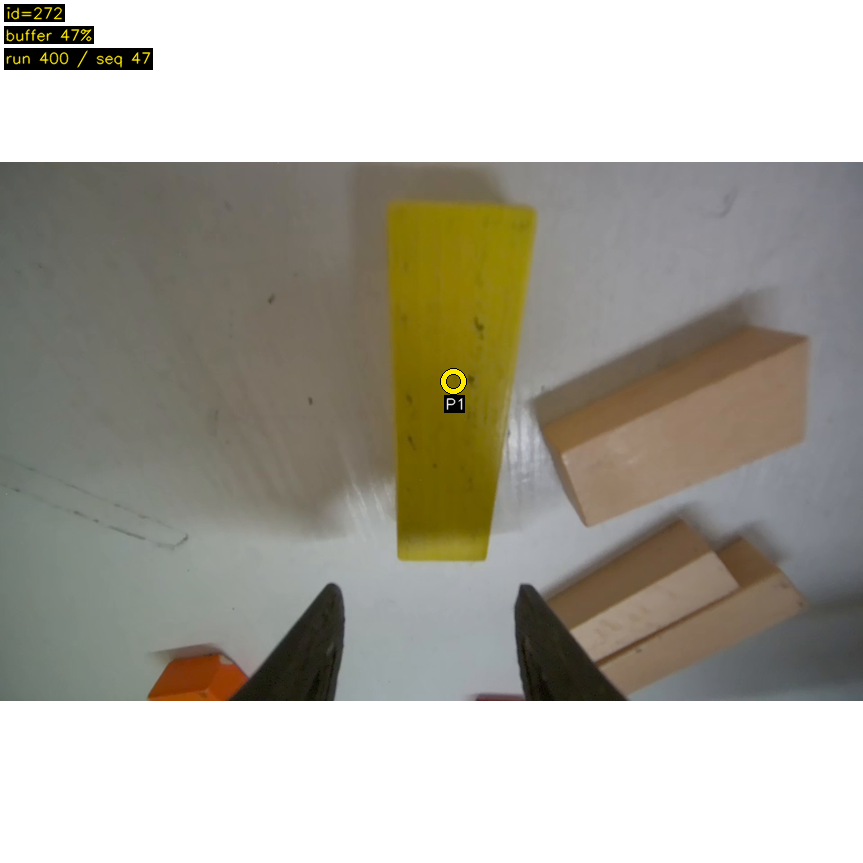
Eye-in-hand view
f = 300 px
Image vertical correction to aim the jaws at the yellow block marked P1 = Up
